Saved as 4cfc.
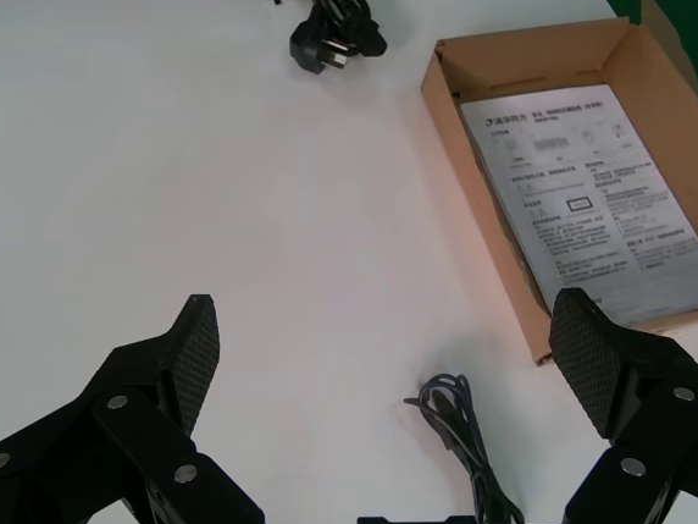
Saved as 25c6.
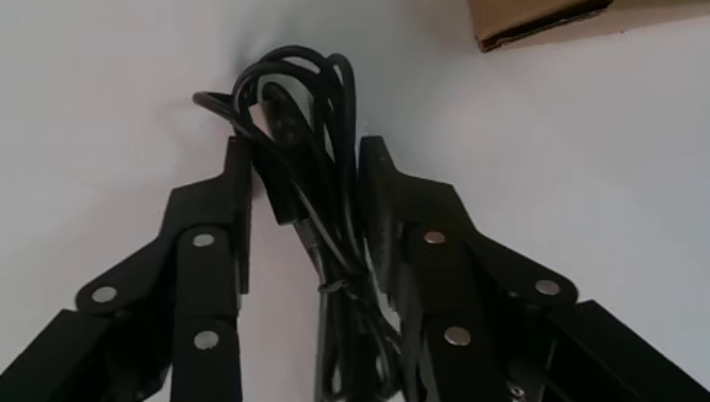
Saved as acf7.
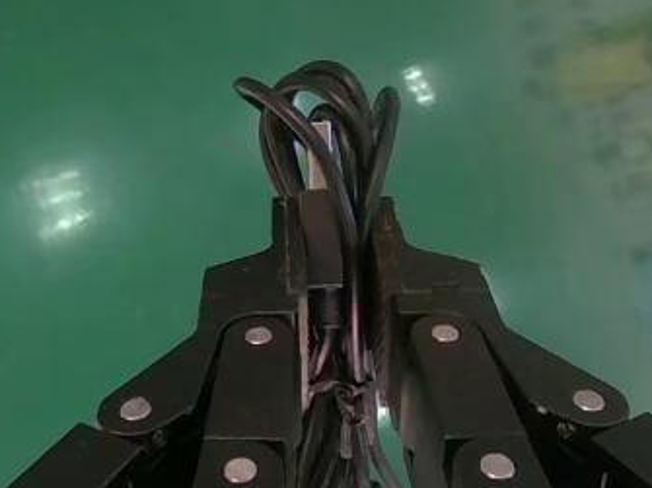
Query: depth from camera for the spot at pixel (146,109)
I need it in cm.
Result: 63.1
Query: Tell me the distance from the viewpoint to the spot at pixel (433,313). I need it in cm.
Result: 12.0
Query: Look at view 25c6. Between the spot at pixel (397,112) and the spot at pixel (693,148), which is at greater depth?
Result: spot at pixel (693,148)
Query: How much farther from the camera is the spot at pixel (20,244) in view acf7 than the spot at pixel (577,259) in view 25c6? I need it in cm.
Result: 29.4
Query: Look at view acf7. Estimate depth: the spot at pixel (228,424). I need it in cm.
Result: 9.6
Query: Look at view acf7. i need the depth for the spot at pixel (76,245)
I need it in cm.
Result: 54.9
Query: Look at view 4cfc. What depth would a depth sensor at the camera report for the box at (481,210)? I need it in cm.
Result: 37.2
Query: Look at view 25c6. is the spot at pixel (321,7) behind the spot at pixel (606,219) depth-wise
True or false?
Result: False
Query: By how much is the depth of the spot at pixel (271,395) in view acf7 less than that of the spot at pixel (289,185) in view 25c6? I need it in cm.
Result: 4.2
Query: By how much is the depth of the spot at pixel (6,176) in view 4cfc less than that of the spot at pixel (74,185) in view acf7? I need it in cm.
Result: 20.6
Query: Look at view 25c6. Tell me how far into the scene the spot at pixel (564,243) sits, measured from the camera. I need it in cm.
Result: 21.6
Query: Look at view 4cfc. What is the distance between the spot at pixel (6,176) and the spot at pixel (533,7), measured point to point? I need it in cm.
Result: 47.2
